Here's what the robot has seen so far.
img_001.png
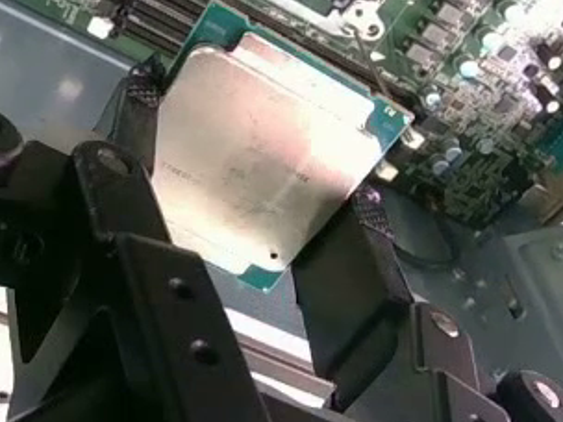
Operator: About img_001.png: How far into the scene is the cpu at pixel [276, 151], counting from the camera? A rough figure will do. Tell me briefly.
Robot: The cpu at pixel [276, 151] sits 145mm from the camera.
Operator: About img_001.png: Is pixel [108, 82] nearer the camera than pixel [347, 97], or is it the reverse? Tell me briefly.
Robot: Of pixel [108, 82] and pixel [347, 97], the camera is closer to pixel [347, 97].
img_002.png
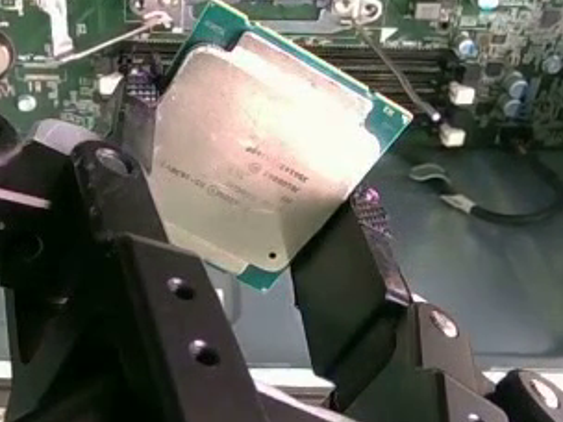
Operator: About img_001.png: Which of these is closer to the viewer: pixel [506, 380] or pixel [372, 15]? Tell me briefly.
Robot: For pixel [506, 380] versus pixel [372, 15], closer to the camera is pixel [506, 380].
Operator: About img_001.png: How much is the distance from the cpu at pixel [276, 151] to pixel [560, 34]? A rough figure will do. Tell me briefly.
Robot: Measured point to point, the cpu at pixel [276, 151] and pixel [560, 34] are 235mm apart.
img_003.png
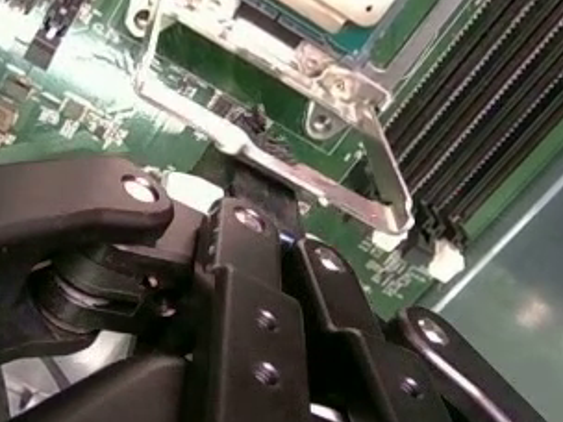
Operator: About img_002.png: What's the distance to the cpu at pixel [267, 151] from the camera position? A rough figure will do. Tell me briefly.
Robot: The z-distance from the camera to the cpu at pixel [267, 151] is 144mm.
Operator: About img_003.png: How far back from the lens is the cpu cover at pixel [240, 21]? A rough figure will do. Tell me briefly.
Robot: Looking through the camera, the cpu cover at pixel [240, 21] is about 183mm away.
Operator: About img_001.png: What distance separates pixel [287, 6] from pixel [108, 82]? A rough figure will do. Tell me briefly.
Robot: The distance from pixel [287, 6] to pixel [108, 82] is 83mm.
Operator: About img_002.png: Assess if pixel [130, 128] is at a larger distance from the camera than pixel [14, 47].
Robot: No.
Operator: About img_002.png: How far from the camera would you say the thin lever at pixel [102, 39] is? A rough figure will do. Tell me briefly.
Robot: The thin lever at pixel [102, 39] appears at a camera distance of 303mm.
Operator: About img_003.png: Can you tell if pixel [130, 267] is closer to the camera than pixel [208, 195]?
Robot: Yes.
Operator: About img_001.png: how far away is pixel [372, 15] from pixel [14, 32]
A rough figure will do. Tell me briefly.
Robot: The actual distance between pixel [14, 32] and pixel [372, 15] is close to 152mm.
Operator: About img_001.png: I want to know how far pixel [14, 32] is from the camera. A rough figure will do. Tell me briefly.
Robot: Looking through the camera, pixel [14, 32] is about 291mm away.
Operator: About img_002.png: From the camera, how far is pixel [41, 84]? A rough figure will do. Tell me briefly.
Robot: The estimated depth of pixel [41, 84] from the camera is 312mm.
